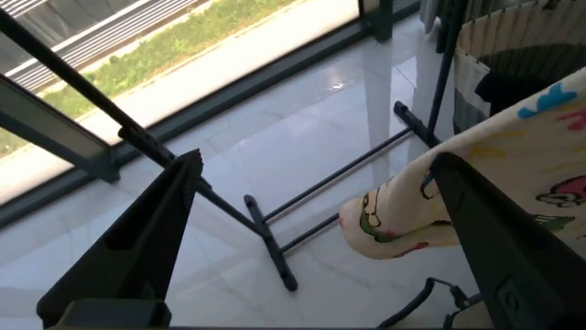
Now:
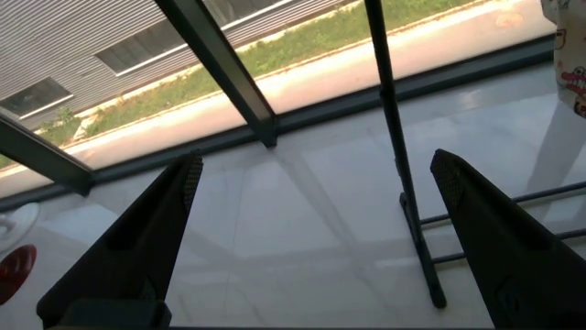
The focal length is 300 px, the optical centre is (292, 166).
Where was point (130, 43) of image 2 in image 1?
out of view
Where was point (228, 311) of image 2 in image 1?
out of view
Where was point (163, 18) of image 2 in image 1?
out of view
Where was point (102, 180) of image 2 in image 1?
out of view
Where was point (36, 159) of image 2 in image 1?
out of view
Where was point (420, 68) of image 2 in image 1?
[258, 68]
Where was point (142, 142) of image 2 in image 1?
out of view
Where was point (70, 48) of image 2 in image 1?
out of view
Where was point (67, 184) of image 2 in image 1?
out of view
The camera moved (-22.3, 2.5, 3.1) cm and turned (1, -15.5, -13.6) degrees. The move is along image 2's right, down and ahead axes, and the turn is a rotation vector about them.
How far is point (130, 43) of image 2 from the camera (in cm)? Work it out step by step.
Same point in image 1: out of view, so can't triangulate
Depth ≈ 108.1 cm
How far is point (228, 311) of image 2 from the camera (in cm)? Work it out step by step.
Same point in image 1: out of view, so can't triangulate
Depth ≈ 103.2 cm
